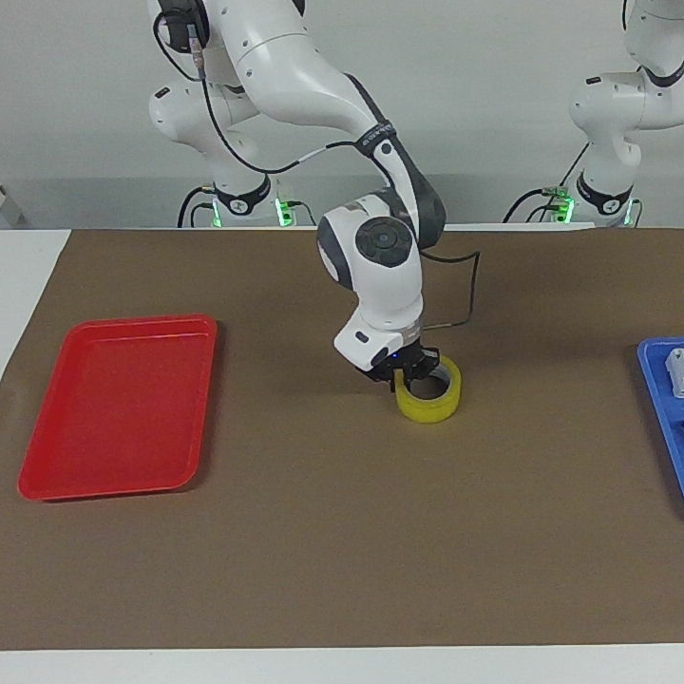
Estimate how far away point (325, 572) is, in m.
0.833
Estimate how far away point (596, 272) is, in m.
1.178
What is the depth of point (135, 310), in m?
1.102
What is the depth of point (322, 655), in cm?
77.4
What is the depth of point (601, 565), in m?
0.847
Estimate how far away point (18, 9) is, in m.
1.434
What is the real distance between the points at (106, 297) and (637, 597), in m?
1.058
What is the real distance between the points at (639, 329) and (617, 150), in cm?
38.3
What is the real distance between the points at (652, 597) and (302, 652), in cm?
48.8
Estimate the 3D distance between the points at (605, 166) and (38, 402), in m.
1.158
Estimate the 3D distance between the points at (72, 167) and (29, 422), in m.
1.203
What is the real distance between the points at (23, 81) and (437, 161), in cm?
117.1
